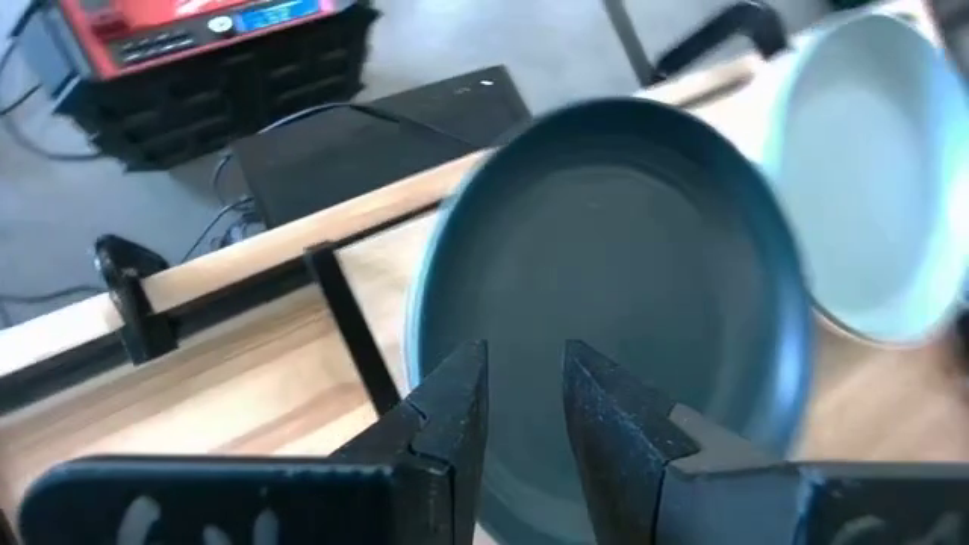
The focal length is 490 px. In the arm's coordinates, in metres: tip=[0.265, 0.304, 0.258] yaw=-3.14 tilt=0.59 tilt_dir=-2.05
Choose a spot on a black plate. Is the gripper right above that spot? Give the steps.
Black plate: at (613, 242)
Where the gripper would land: (393, 360)
Offset right in the picture ≈ 0.079 m
Offset up in the picture ≈ 0.054 m
Picture right, in the arm's axes = (cos(yaw), sin(yaw)) = (cos(-3.14), sin(-3.14)) = (-1.000, -0.002)
Picture up, in the arm's axes = (-sin(yaw), cos(yaw)) = (0.002, -1.000)
Move = offset right × picture right + offset up × picture up = 0.079 × (-1.000, -0.002) + 0.054 × (0.002, -1.000) = (-0.079, -0.054) m
New position = tip + move = (0.265, 0.304) + (-0.079, -0.054) = (0.186, 0.250) m
Length of the move = √((-0.079)² + (-0.054)²) = 0.096 m
Lined up (within 0.02 m)? 0.096 ≥ 0.02, so no
